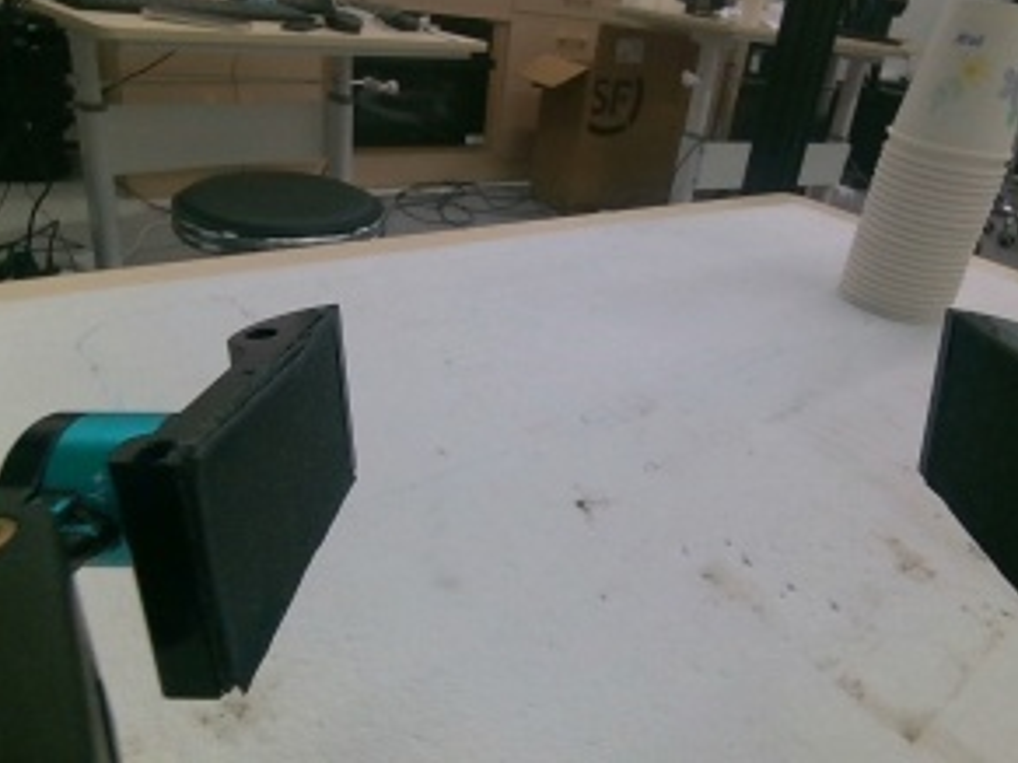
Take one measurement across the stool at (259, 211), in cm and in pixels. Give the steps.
True size ≈ 30.3 cm
Edges: (173, 211), (383, 211)
Size in pixels = 383 − 173 = 210 px
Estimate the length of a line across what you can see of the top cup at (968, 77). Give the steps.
True size ≈ 7.7 cm
Edges: (952, 144), (987, 1)
Size in pixels = √((987 − 952)² + (144 − 1)²) = 147 px
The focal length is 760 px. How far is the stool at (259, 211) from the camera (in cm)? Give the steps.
Distance from the camera = focal length × true size / size in pixels = 760 × 30.3 / 210 = 109.7 cm
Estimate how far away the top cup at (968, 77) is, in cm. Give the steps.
Distance from the camera = focal length × true size / size in pixels = 760 × 7.7 / 147 = 39.8 cm
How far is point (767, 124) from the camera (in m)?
1.544
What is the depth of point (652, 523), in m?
0.266
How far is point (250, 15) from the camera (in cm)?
140.6
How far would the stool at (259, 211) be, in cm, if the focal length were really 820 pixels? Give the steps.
Distance from the camera = focal length × true size / size in pixels = 820 × 30.3 / 210 = 118.3 cm
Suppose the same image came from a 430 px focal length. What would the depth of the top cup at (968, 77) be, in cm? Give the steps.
Distance from the camera = focal length × true size / size in pixels = 430 × 7.7 / 147 = 22.5 cm
